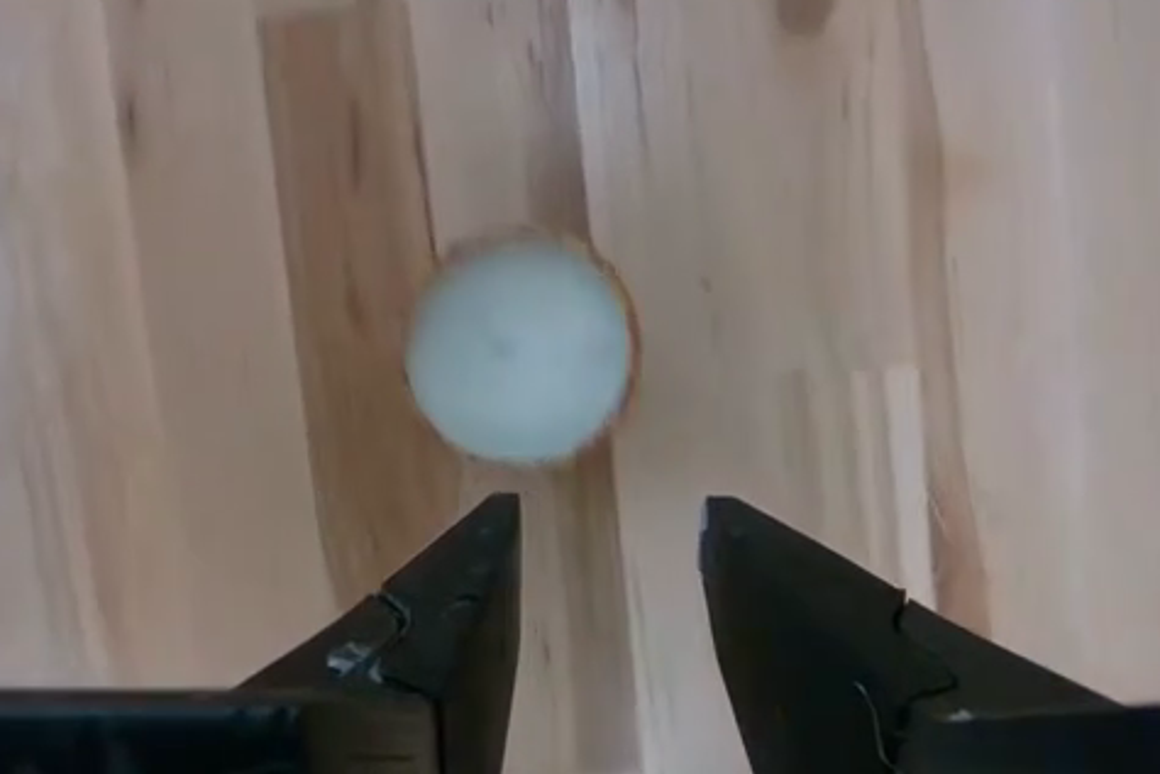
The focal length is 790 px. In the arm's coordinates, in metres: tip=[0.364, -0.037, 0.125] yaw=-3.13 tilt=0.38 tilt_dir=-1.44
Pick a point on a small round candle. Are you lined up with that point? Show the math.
Small round candle: at (518, 350)
Spot straight below the gripper: (600, 488)
Gap right in the picture ≈ -0.021 m
Gap up in the picture ≈ 0.036 m
Picture right, in the arm's axes = (cos(yaw), sin(yaw)) = (cos(-3.13), sin(-3.13)) = (-1.000, -0.012)
Picture up, in the arm's axes = (-sin(yaw), cos(yaw)) = (0.012, -1.000)
Move = gap right × picture right + gap up × picture up = -0.021 × (-1.000, -0.012) + 0.036 × (0.012, -1.000) = (0.021, -0.036) m
Goal = tip + move = (0.364, -0.037) + (0.021, -0.036) = (0.385, -0.073) m
Length of the move = √(0.021² + (-0.036)²) = 0.042 m
Lined up (within 0.02 m)? 0.042 ≥ 0.02, so no
